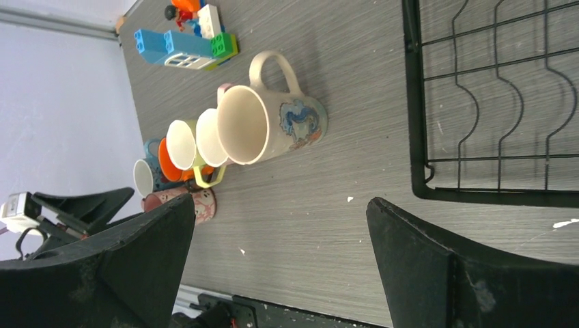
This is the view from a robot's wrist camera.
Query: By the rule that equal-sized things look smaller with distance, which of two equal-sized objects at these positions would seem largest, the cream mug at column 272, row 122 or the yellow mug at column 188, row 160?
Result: the cream mug
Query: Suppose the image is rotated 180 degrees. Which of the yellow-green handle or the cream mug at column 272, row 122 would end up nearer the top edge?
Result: the yellow-green handle
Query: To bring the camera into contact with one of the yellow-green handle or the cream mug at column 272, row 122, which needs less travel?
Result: the cream mug
